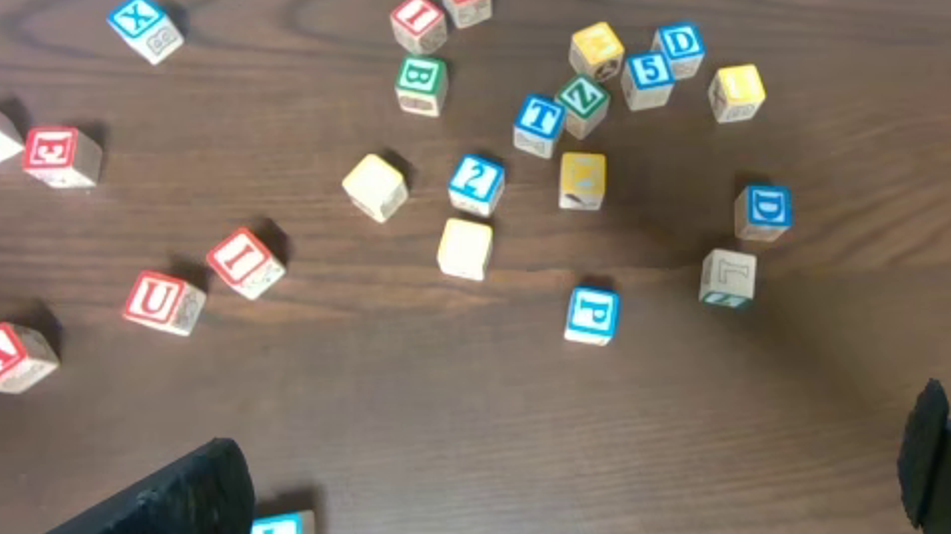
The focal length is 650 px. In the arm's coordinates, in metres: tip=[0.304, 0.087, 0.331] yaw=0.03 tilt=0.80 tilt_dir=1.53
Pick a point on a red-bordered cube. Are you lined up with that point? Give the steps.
Red-bordered cube: pixel (243, 261)
Going straight down, the gripper lands at: (534, 504)
Gap right in the picture ≈ -0.190 m
Gap up in the picture ≈ 0.143 m
Picture right, in the arm's axes = (cos(yaw), sin(yaw)) = (cos(0.03), sin(0.03)) = (1.000, 0.030)
Picture up, in the arm's axes = (-sin(yaw), cos(yaw)) = (-0.030, 1.000)
Move = gap right · picture right + gap up · picture up = -0.190 · (1.000, 0.030) + 0.143 · (-0.030, 1.000) = (-0.194, 0.137) m
Goal = tip + move = (0.304, 0.087) + (-0.194, 0.137) = (0.110, 0.224) m
Distance to move = √((-0.194)² + 0.137²) = 0.237 m
Lined up (within 0.02 m)? 0.237 ≥ 0.02, so no
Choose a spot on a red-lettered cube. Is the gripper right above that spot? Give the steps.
Red-lettered cube: pixel (7, 357)
Going straight down, the gripper lands at: (534, 504)
Gap right in the picture ≈ -0.317 m
Gap up in the picture ≈ 0.079 m
Picture right, in the arm's axes = (cos(yaw), sin(yaw)) = (cos(0.03), sin(0.03)) = (1.000, 0.030)
Picture up, in the arm's axes = (-sin(yaw), cos(yaw)) = (-0.030, 1.000)
Move = gap right · picture right + gap up · picture up = -0.317 · (1.000, 0.030) + 0.079 · (-0.030, 1.000) = (-0.319, 0.069) m
Goal = tip + move = (0.304, 0.087) + (-0.319, 0.069) = (-0.015, 0.156) m
Distance to move = √((-0.319)² + 0.069²) = 0.326 m
Lined up (within 0.02 m)? 0.326 ≥ 0.02, so no
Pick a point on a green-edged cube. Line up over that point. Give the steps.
Green-edged cube: pixel (421, 79)
Going straight down, the gripper lands at: (534, 504)
Gap right in the picture ≈ -0.089 m
Gap up in the picture ≈ 0.283 m
Picture right, in the arm's axes = (cos(yaw), sin(yaw)) = (cos(0.03), sin(0.03)) = (1.000, 0.030)
Picture up, in the arm's axes = (-sin(yaw), cos(yaw)) = (-0.030, 1.000)
Move = gap right · picture right + gap up · picture up = -0.089 · (1.000, 0.030) + 0.283 · (-0.030, 1.000) = (-0.097, 0.280) m
Goal = tip + move = (0.304, 0.087) + (-0.097, 0.280) = (0.207, 0.367) m
Distance to move = √((-0.097)² + 0.280²) = 0.296 m
Lined up before moving (within 0.02 m)? 0.296 ≥ 0.02, so no
